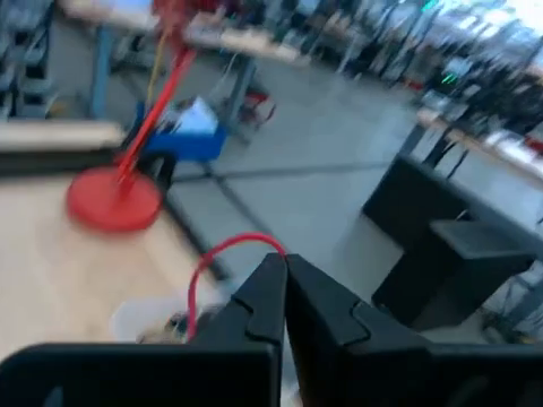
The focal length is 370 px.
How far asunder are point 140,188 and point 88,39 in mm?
3653

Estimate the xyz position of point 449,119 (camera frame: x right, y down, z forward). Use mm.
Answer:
(1162, -552, 2471)

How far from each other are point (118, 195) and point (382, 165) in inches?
138.16

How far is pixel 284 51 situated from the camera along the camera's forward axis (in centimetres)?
279.6

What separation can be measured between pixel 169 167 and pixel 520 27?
5.51 meters

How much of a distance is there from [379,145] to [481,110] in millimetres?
1765

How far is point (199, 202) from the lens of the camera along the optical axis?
2116 mm

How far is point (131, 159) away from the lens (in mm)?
564

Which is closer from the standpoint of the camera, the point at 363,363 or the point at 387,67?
the point at 363,363

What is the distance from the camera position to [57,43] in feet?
10.10

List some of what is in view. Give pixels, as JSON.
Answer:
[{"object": "red rubber band", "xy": [251, 236]}]

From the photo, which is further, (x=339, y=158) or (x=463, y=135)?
(x=339, y=158)

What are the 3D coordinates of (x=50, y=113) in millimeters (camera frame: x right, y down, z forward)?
(-1365, -555, 2149)

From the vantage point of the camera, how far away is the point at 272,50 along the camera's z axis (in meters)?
2.68

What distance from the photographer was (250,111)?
3317 mm

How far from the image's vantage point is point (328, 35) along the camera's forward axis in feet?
19.91

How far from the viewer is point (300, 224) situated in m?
2.34

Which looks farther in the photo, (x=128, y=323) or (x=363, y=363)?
(x=128, y=323)
